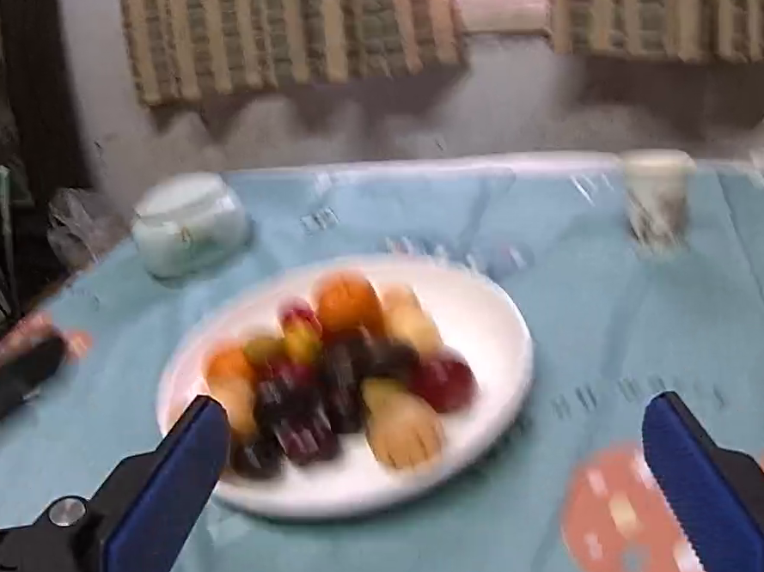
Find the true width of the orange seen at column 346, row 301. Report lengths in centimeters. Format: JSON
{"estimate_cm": 4.6}
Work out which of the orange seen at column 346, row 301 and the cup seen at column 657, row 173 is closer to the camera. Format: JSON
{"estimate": "orange"}
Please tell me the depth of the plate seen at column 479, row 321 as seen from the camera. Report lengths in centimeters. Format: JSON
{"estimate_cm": 37.9}
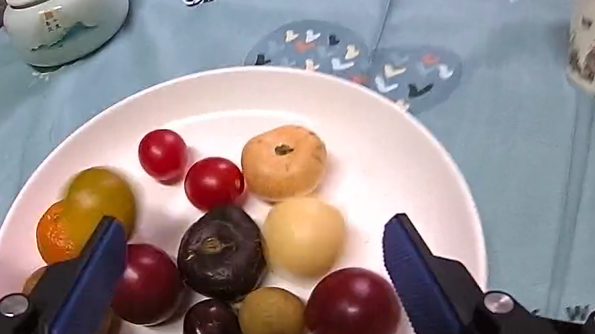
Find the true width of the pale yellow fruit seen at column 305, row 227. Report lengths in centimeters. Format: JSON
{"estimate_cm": 3.7}
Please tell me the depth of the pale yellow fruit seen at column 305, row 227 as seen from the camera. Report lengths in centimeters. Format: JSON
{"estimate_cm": 17.7}
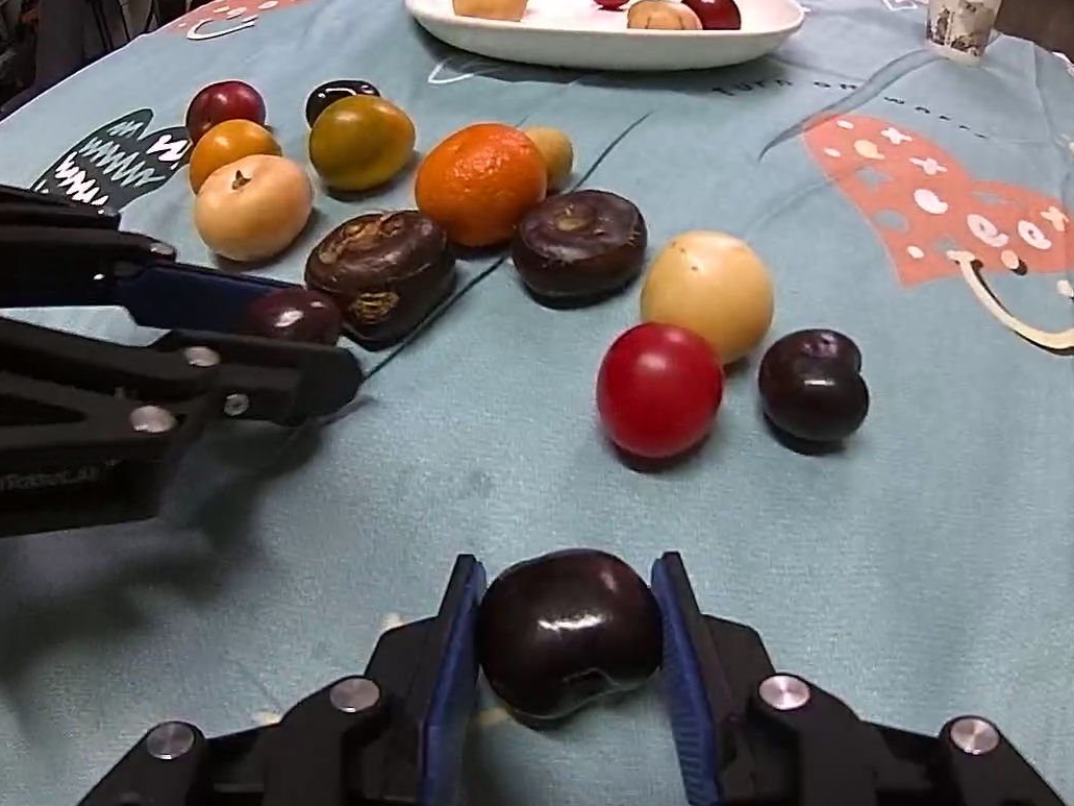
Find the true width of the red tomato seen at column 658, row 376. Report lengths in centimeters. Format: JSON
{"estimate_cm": 2.9}
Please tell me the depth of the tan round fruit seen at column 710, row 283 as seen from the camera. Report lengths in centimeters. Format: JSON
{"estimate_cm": 15.8}
